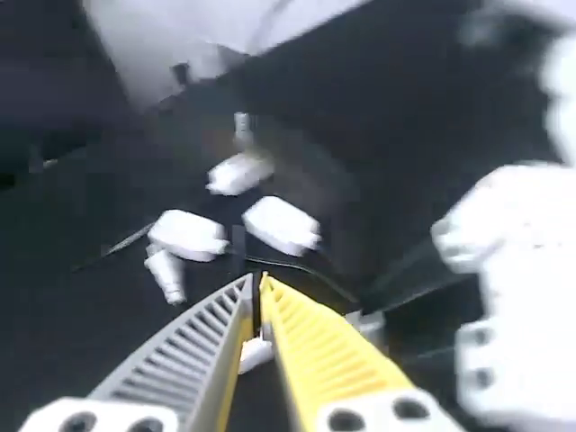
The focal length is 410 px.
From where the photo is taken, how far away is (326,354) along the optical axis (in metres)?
0.090

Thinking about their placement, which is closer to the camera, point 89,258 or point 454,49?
point 89,258

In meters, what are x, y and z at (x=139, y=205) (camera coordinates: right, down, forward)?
(-0.128, -0.005, 0.375)

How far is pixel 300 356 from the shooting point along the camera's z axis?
0.297 feet

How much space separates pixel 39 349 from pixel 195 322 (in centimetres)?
25.3

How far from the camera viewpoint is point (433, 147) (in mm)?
358

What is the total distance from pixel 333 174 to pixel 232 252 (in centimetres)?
11.3

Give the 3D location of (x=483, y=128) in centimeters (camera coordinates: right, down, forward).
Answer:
(18.1, -7.3, 36.2)

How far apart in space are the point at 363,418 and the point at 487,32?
0.514m

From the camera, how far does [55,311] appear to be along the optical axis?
0.310m

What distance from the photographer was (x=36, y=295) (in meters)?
0.324

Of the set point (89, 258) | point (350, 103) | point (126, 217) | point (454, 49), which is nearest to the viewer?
point (89, 258)

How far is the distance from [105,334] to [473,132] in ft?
1.114

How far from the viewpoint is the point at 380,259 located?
0.290 m

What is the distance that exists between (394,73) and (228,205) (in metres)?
0.241

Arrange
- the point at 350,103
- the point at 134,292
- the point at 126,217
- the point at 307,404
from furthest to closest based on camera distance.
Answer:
the point at 350,103, the point at 126,217, the point at 134,292, the point at 307,404

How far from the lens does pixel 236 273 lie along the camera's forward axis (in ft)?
0.998

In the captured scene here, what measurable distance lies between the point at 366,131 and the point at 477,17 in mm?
244

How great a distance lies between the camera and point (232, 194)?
14.13 inches

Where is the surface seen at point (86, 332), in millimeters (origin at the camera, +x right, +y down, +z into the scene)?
(-137, 87, 292)

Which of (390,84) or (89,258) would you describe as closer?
(89,258)

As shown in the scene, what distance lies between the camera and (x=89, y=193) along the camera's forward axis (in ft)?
1.313

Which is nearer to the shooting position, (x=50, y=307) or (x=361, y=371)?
(x=361, y=371)
